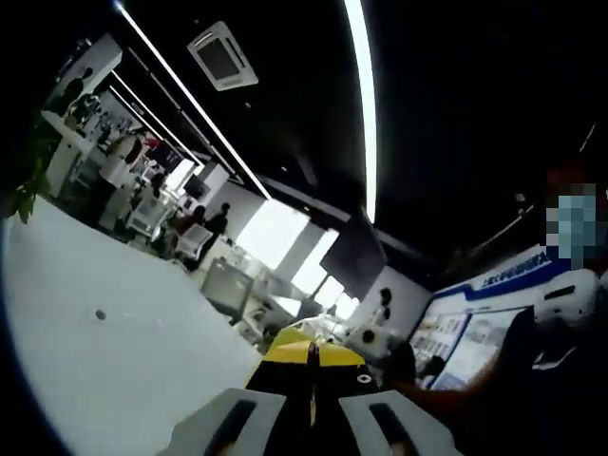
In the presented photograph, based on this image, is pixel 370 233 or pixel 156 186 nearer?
pixel 370 233

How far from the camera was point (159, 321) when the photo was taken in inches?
20.14

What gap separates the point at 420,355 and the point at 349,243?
2.747 metres

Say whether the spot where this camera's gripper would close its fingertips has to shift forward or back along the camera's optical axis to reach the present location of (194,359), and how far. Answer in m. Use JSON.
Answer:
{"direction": "forward", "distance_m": 0.365}

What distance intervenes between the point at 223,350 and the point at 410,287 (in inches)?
172.44

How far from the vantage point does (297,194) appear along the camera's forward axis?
463.4 cm

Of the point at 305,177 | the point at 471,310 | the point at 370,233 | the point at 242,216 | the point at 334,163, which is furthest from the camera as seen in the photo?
the point at 242,216

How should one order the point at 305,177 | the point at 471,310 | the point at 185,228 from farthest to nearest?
the point at 305,177 → the point at 185,228 → the point at 471,310

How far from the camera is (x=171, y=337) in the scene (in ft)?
1.623

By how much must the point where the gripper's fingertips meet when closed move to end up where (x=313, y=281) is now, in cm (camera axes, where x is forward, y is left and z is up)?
(471.3, 3.2, -76.0)

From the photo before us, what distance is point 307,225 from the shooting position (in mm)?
5405

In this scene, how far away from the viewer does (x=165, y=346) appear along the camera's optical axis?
437 mm

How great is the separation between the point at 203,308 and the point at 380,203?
3097mm

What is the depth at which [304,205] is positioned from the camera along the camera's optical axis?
15.814ft

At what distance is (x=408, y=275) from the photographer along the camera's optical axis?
428.9cm

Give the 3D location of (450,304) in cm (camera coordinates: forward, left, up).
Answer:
(265.4, -223.0, -92.1)

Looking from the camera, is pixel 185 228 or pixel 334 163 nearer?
pixel 185 228

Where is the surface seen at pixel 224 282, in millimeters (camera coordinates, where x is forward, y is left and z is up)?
(1456, 704, -270)

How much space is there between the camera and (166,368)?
36.1 cm

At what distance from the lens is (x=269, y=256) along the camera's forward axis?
521.1cm

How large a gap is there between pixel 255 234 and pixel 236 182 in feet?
7.219

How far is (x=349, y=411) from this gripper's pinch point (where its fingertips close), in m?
0.079

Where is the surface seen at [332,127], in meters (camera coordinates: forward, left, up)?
(2.357, -0.249, 1.621)

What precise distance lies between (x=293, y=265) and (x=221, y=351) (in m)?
4.418

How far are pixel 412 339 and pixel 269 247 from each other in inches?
162.62

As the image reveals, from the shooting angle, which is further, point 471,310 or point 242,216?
point 242,216

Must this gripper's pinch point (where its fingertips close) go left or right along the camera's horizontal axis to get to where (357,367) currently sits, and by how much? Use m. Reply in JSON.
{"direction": "right", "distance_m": 0.021}
